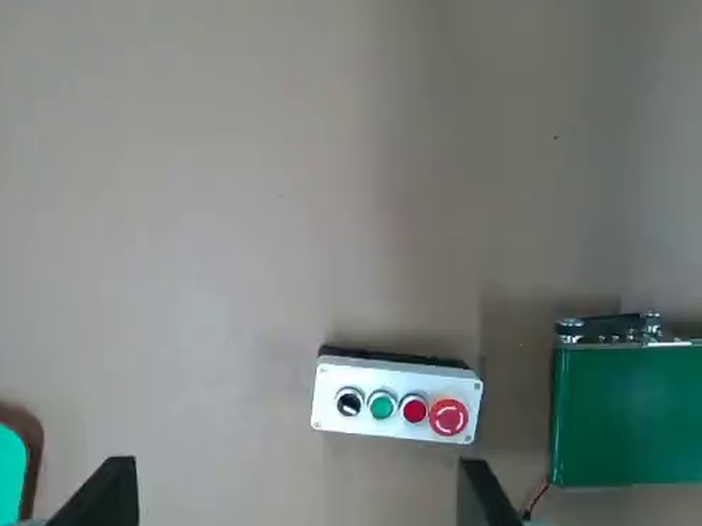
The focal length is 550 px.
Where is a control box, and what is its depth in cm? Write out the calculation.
Position in the image: (398, 395)
Endpoints: (314, 387), (479, 405)
Apparent size = sqrt((479 - 314)^2 + (405 - 387)^2) = 166 px
Actual size ≈ 17.0 cm
Distance from the camera = focal length * actual size / apparent size = 550 * 17.0 / 166 = 56.3 cm
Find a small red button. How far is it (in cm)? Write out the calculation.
Position in the image: (448, 417)
Endpoints: (429, 417), (467, 417)
Apparent size = 467 - 429 = 38 px
Actual size ≈ 3.7 cm
Distance from the camera = focal length * actual size / apparent size = 550 * 3.7 / 38 = 53.6 cm
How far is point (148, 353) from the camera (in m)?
0.613
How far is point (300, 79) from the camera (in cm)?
56.7
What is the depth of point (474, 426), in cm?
56.2
